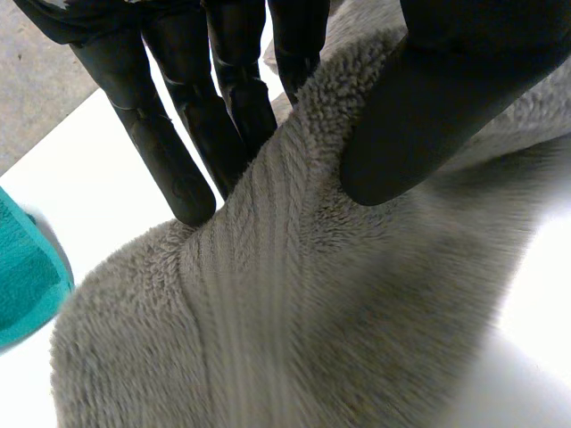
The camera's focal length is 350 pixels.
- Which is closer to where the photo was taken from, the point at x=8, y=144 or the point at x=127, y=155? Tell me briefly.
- I'd say the point at x=127, y=155.
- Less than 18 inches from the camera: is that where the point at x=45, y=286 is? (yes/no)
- yes
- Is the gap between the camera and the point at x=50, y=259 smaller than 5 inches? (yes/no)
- no
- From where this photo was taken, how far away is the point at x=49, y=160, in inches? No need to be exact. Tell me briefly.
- I'd say 19 inches.
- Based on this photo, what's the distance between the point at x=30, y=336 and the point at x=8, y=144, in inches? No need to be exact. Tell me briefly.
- approx 18 inches
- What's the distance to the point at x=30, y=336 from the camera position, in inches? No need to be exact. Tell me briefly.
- The camera is 10 inches from the point at x=30, y=336.
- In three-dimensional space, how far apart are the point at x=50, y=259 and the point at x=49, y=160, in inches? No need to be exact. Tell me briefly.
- Around 11 inches, point to point.
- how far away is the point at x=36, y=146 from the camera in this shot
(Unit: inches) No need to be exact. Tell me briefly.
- Roughly 23 inches from the viewpoint.
